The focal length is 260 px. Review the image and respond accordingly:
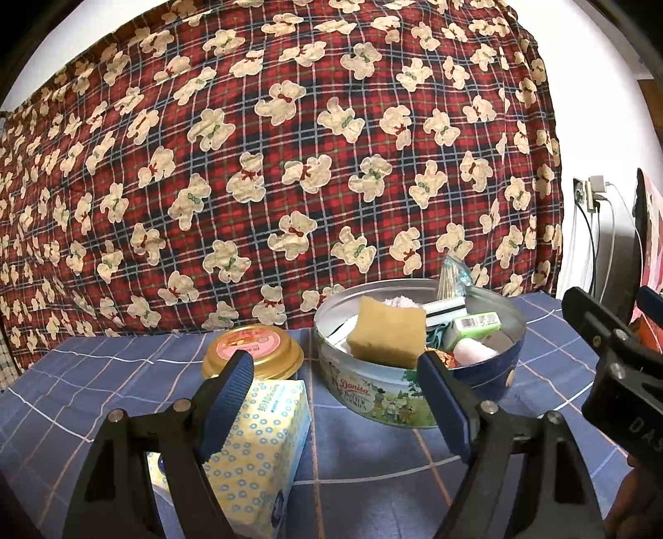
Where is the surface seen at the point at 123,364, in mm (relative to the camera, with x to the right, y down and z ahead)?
(-343, 129, 295)

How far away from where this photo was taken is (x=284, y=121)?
31.2cm

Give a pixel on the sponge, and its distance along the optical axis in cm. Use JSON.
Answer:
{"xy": [387, 338], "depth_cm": 18.2}

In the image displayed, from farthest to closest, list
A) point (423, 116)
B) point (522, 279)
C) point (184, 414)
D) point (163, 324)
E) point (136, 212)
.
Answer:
point (522, 279) > point (163, 324) > point (423, 116) > point (136, 212) > point (184, 414)

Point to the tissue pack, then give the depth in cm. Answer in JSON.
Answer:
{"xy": [256, 448], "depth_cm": 13.0}

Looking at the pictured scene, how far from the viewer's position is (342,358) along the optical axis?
0.222m

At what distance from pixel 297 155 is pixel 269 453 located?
0.361 metres

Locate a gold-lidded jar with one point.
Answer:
(253,348)

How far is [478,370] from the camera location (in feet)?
0.571

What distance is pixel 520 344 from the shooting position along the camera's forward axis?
19.3 cm

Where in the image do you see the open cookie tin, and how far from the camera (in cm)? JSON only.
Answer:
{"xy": [489, 373], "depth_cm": 17.8}

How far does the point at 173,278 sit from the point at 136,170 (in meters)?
0.197

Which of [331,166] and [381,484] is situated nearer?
[381,484]

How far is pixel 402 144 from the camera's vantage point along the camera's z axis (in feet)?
1.167

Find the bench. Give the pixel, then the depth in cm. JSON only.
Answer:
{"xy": [373, 477], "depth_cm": 15.3}

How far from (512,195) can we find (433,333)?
1.194ft

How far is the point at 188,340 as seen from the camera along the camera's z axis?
0.377 m

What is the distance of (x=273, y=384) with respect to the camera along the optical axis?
194 millimetres

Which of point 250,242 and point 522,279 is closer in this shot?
point 250,242

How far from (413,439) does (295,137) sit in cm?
39.9

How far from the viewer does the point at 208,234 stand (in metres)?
0.350

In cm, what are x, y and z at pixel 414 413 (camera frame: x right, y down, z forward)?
(6.9, 11.0, 19.2)
